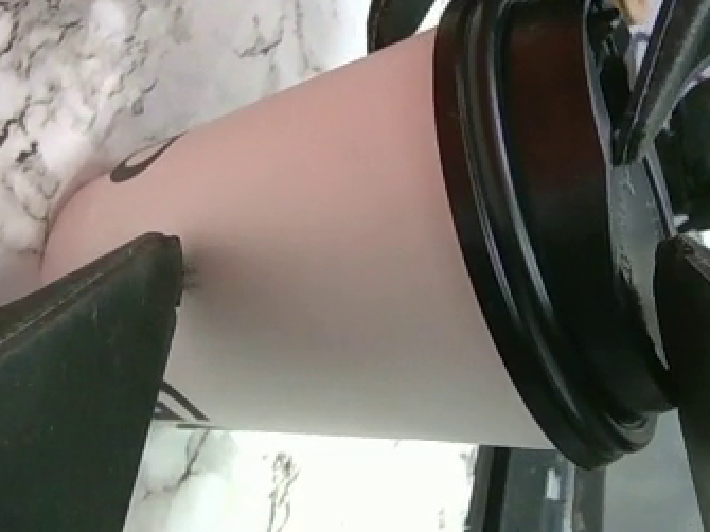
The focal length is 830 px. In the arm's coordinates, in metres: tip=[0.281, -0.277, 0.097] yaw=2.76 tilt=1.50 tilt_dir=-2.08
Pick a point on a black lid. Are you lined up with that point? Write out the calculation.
Black lid: at (562, 227)
Where the gripper would land if it went straight down: (80, 331)
Gap right in the picture ≈ -0.010 m, after correcting for the viewing angle (in raw pixels, the point is right of the landing spot)
Gap up in the picture ≈ -0.006 m, after correcting for the viewing angle (in raw pixels, the point is above the landing spot)
Picture right, in the arm's axes = (cos(yaw), sin(yaw)) = (cos(2.76), sin(2.76)) = (-0.928, 0.372)
Picture up, in the arm's axes = (-sin(yaw), cos(yaw)) = (-0.372, -0.928)
Move = gap right × picture right + gap up × picture up = -0.010 × (-0.928, 0.372) + (-0.006) × (-0.372, -0.928) = (0.012, 0.002) m
New position = tip + move = (0.281, -0.277) + (0.012, 0.002) = (0.293, -0.275) m
Length of the move = √(0.012² + 0.002²) = 0.012 m
Lined up (within 0.02 m)? 0.012 < 0.02, so yes
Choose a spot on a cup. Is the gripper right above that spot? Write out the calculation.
Cup: at (416, 238)
Where the gripper would land if it went straight down: (80, 331)
Gap right in the picture ≈ -0.018 m, after correcting for the viewing angle (in raw pixels, the point is right of the landing spot)
Gap up in the picture ≈ -0.006 m, after correcting for the viewing angle (in raw pixels, the point is above the landing spot)
Picture right, in the arm's axes = (cos(yaw), sin(yaw)) = (cos(2.76), sin(2.76)) = (-0.928, 0.372)
Picture up, in the arm's axes = (-sin(yaw), cos(yaw)) = (-0.372, -0.928)
Move = gap right × picture right + gap up × picture up = -0.018 × (-0.928, 0.372) + (-0.006) × (-0.372, -0.928) = (0.019, -0.001) m
New position = tip + move = (0.281, -0.277) + (0.019, -0.001) = (0.300, -0.278) m
Length of the move = √(0.019² + (-0.001)²) = 0.019 m
Lined up (within 0.02 m)? 0.019 < 0.02, so yes
